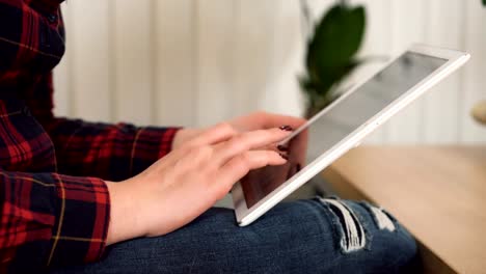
The white tablet — real length (centimetres)? Round it. Number only.
Answer: 24
Depth to the white tablet, please. Measure in centimetres. Round it. Number only.
Answer: 97
how long is the tablet screen
Measure in centimetres. Round it. Number only.
Answer: 22
Checking: how far is the tablet screen located at (342, 120) from the white tablet located at (346, 125) (centimetres)? Round it. Number only.
Answer: 4
